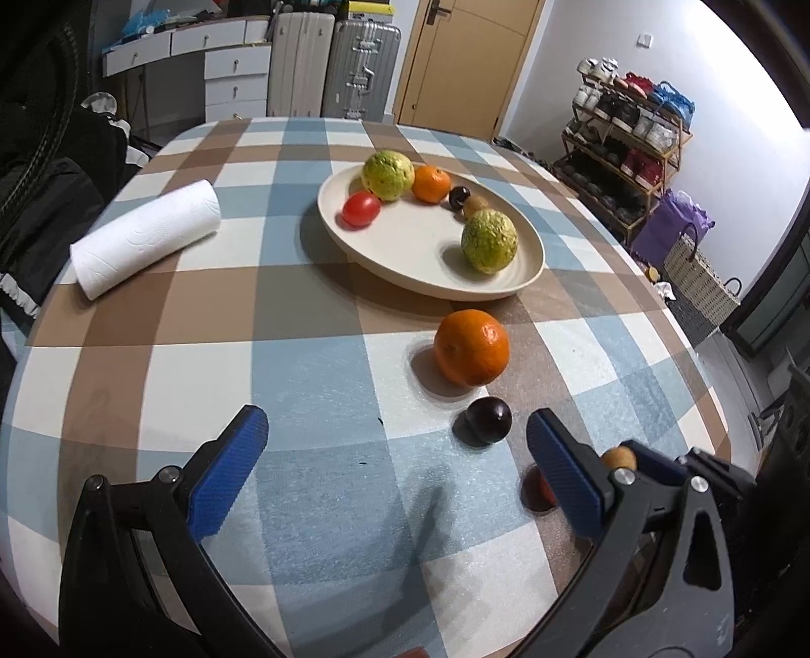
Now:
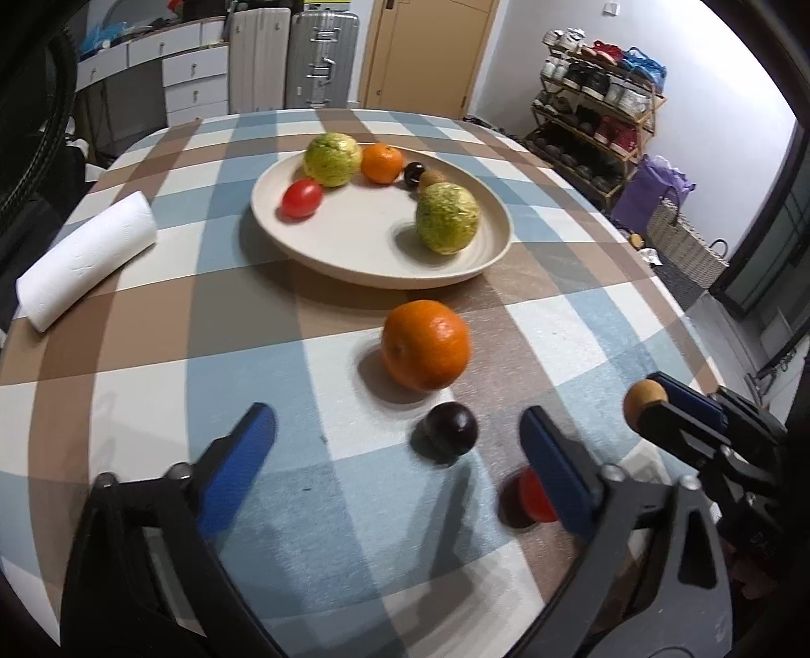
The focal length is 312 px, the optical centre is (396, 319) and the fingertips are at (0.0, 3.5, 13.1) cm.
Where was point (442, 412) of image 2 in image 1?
[483, 404]
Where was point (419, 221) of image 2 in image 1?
[466, 242]
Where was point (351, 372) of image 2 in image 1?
[405, 366]
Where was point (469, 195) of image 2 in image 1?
[510, 223]
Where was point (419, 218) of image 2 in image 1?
[467, 239]
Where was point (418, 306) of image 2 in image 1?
[470, 314]
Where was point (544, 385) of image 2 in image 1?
[563, 394]
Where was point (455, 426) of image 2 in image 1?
[495, 415]
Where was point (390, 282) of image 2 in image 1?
[439, 291]
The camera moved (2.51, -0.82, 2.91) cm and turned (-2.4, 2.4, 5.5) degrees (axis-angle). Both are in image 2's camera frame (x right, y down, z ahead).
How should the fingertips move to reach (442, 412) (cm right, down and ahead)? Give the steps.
Match in image 1: (483, 404)
Lens distortion: too large to triangulate
Estimated depth: about 14.5 cm
Right of the camera: about 2.2 cm
Down from the camera: about 4.5 cm
Offset = (right, down, depth) - fingertips = (2.2, 4.5, 14.5) - (0.0, 3.5, 13.1) = (2.2, 1.0, 1.4) cm
Between the fingers? maybe
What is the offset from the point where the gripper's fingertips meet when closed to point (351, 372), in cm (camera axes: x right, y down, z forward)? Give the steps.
Match in image 1: (405, 366)
Lens distortion: small
With the camera's turn undone = (405, 366) rotated by (2.4, -2.4, -5.5) degrees = (396, 352)
Shift in x = 396 - 351 = 45 px
Pixels from centre = 396 - 396 = 0 px
Depth = (focal length * move right - pixels from centre * move ahead) / shift = (312 * 2.51 - 0 * 2.91) / 45 = (783.12 - 0) / 45 = 783.12 / 45 = 17.4 cm
Right of the camera: about -2.6 cm
Down from the camera: about 3.1 cm
Offset = (right, down, depth) - fingertips = (-2.6, 3.1, 17.4) - (0.0, 3.5, 13.1) = (-2.6, -0.4, 4.3) cm
Between the fingers? no
